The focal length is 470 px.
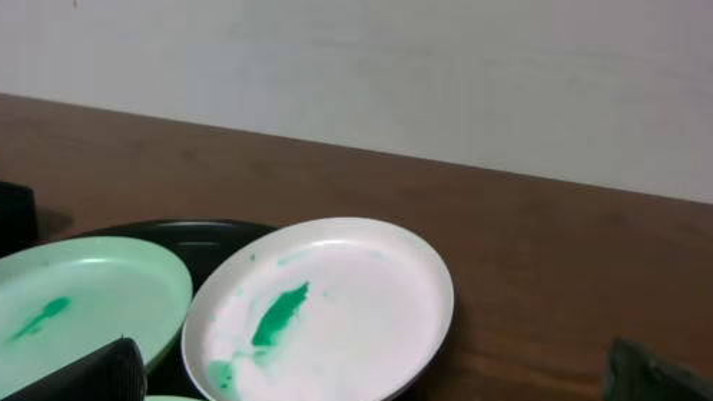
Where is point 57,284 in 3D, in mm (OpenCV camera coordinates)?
(-237, 67, 370)

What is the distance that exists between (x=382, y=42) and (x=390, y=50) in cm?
1.3

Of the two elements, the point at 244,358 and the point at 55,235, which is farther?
the point at 55,235

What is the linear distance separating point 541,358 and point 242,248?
0.25m

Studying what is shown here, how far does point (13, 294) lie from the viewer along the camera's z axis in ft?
1.17

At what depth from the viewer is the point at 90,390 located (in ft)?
0.26

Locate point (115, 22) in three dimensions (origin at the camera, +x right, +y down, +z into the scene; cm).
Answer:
(-34.5, -25.5, 67.2)

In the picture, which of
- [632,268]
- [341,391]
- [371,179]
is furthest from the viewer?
[371,179]

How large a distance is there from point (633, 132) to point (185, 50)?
22.79 inches

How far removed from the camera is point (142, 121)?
28.13 inches

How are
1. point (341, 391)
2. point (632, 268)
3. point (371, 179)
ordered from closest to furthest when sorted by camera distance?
point (341, 391) → point (632, 268) → point (371, 179)

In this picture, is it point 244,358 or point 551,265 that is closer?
point 244,358

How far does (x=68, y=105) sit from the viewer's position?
2.555ft

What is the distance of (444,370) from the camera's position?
306mm

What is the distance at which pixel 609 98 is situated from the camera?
49.6cm

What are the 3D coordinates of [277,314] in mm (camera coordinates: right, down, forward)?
(-56, 80, 327)

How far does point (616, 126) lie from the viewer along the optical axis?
0.51 meters

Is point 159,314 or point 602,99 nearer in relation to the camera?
point 159,314

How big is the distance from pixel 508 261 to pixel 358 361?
191mm

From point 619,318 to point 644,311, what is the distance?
0.03 meters

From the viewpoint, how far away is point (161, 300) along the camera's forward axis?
1.161 feet

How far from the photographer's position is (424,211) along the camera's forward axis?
19.23 inches

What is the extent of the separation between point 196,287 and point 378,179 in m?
0.26
